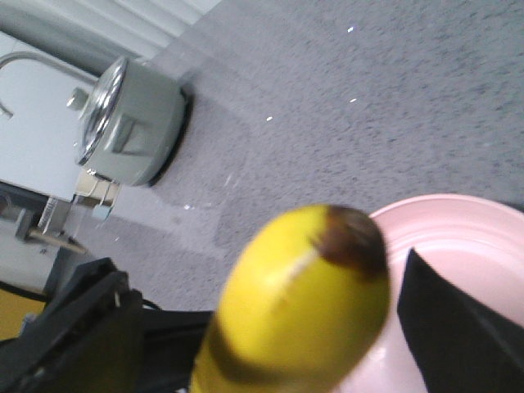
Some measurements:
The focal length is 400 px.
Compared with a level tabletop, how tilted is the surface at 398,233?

approximately 43 degrees

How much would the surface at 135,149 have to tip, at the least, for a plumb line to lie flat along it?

approximately 1 degree

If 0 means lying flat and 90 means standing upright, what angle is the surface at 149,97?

approximately 89 degrees

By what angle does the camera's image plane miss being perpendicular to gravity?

approximately 59 degrees

